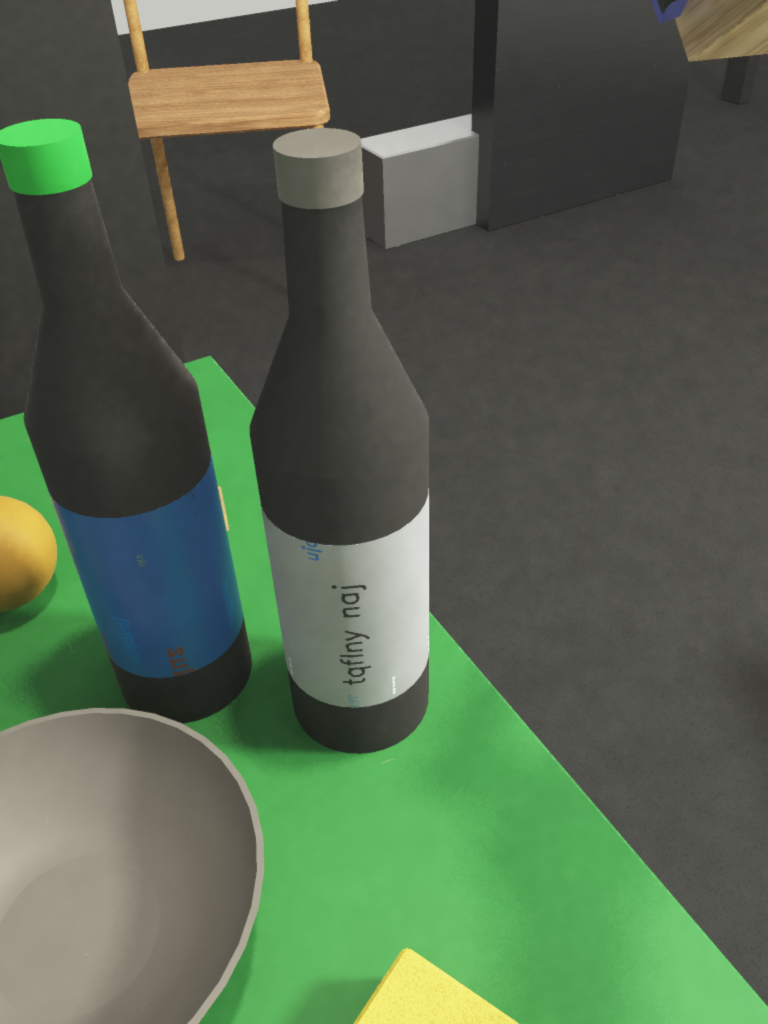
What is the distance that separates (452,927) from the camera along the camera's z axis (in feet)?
1.304

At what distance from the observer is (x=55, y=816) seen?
43.3 centimetres

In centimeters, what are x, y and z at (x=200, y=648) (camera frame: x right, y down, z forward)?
(-9.4, 7.0, 45.5)

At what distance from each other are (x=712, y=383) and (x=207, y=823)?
164.8 centimetres

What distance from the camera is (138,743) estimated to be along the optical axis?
0.436 m

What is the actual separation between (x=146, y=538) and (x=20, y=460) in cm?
32.8

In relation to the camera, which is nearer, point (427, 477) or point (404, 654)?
point (427, 477)

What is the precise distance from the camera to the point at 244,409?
2.354 ft

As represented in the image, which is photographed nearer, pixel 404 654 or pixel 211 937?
pixel 211 937

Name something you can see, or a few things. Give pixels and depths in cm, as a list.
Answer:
- bottle (123, 449): 36.7 cm

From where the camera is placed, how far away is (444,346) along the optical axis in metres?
1.969

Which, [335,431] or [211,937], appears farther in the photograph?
[211,937]

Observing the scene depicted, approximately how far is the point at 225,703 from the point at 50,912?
0.436 feet

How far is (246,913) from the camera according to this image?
36.6 cm

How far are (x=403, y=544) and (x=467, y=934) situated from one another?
0.580 ft

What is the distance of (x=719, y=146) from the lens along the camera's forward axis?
112.96 inches

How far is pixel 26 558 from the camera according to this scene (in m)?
0.520

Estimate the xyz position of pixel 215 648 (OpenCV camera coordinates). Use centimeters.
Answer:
(-8.8, 7.1, 46.3)
